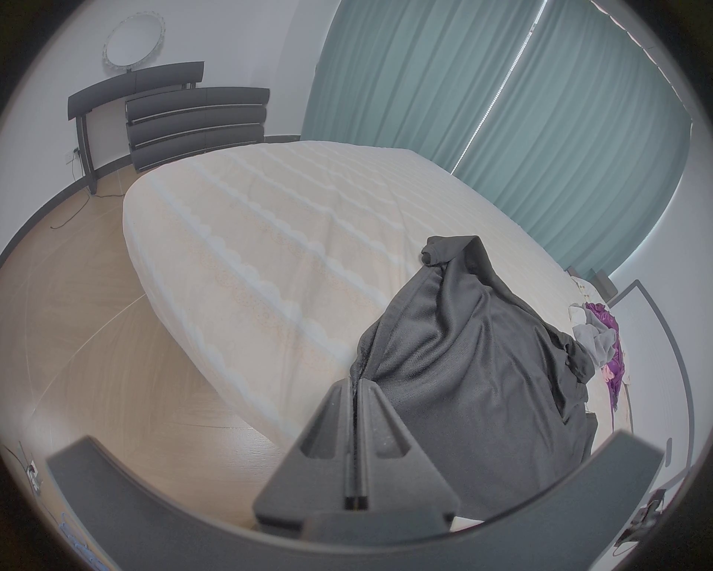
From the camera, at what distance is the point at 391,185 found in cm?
45.2

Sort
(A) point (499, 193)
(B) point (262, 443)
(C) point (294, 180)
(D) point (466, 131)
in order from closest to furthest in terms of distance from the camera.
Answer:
(C) point (294, 180), (B) point (262, 443), (D) point (466, 131), (A) point (499, 193)

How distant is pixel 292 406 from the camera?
12.3 centimetres

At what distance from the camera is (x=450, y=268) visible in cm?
24.5

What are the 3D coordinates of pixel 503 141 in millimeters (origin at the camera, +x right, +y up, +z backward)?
(1064, 1036, -959)

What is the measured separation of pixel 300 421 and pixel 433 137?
5.890ft

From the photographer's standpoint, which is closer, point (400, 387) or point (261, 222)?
point (400, 387)

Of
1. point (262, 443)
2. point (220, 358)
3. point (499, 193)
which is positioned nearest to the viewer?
point (220, 358)

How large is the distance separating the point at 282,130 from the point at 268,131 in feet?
0.51

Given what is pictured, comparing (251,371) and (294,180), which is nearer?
(251,371)

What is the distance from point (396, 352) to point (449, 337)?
2.54 inches

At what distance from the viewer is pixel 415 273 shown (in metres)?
0.25

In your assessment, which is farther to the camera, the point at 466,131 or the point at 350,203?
the point at 466,131

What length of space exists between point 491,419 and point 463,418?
0.05 meters

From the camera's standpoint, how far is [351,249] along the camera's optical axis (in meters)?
0.24

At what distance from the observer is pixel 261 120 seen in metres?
1.35

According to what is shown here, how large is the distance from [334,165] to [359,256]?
0.32 metres

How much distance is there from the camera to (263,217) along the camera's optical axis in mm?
225

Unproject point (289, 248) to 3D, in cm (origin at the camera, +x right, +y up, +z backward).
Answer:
(-7.5, 4.1, -20.8)

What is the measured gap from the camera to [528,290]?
38.3 centimetres

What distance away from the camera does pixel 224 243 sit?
18.3 cm

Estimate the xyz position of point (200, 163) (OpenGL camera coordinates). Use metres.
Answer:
(-0.290, 0.228, -0.259)

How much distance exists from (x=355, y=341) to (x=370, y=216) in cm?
21.8
